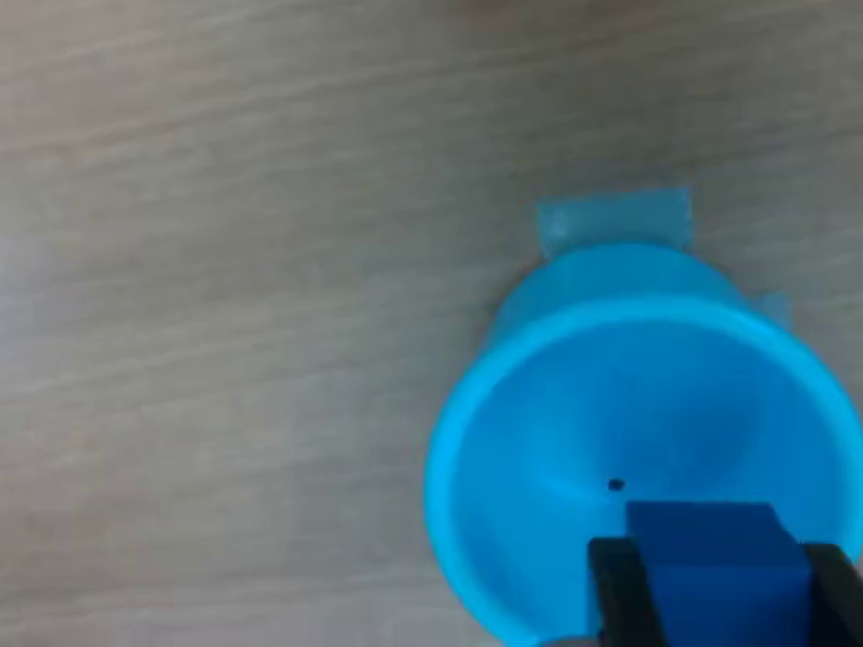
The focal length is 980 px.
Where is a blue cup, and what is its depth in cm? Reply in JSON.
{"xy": [644, 439], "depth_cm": 29.8}
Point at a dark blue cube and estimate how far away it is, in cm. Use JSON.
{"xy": [708, 570], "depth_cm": 14.6}
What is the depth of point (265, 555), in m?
0.32
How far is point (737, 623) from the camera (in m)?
0.15
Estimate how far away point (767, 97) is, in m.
0.27
